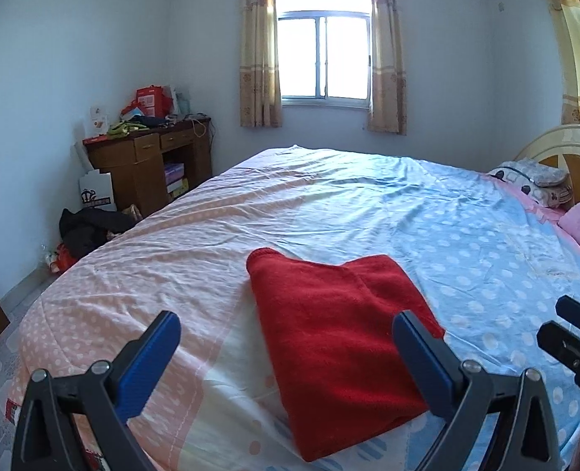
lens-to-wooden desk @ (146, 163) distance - 156 centimeters
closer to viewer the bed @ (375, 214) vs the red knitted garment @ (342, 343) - The red knitted garment
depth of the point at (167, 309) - 30 centimeters
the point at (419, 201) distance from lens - 72 centimeters
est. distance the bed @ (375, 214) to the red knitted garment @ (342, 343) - 45 centimeters
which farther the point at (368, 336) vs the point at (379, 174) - The point at (379, 174)
